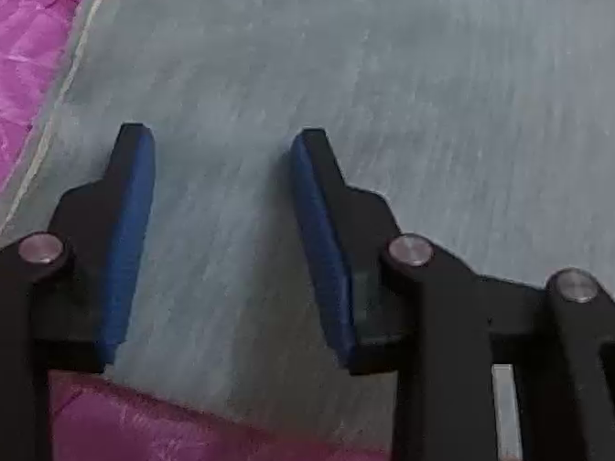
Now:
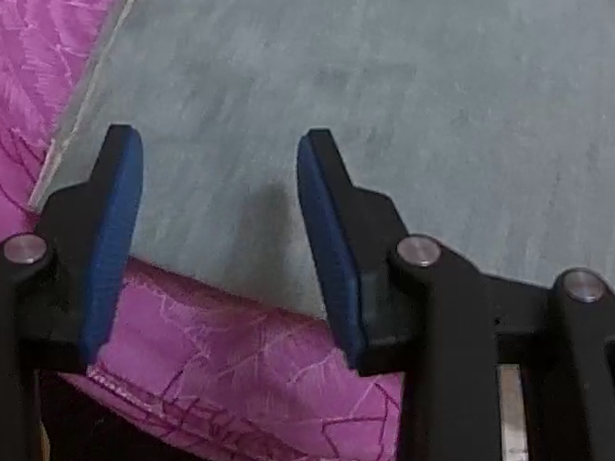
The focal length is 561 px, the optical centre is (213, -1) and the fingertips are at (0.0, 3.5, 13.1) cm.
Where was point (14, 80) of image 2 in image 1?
out of view
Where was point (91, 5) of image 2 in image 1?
[34, 59]
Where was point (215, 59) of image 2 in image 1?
[177, 138]
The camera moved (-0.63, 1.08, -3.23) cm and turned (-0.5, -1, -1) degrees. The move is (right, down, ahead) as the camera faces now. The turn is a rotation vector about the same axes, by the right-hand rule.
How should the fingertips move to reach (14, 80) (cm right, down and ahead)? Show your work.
In image 1: out of view, so can't triangulate
Depth by eye ≈ 15.1 cm
Right of the camera ≈ -5.6 cm
Down from the camera ≈ 2.3 cm
Offset = (right, down, depth) - fingertips = (-5.6, 2.3, 15.1) - (0.0, 3.5, 13.1) = (-5.6, -1.2, 2.0) cm
Between the fingers? no
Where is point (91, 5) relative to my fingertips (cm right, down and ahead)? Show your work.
In image 1: (34, 59)
Lens distortion: too large to triangulate
Depth by eye ≈ 16.7 cm
Right of the camera = (x - centre x) × depth / focal length = (91 - 213) × 16.7 / 561 = -3.6 cm
Down from the camera = (y - centre y) × depth / focal length = (5 - (-1)) × 16.7 / 561 = 0.2 cm
Offset = (right, down, depth) - fingertips = (-3.6, 0.2, 16.7) - (0.0, 3.5, 13.1) = (-3.6, -3.3, 3.6) cm
Between the fingers? no
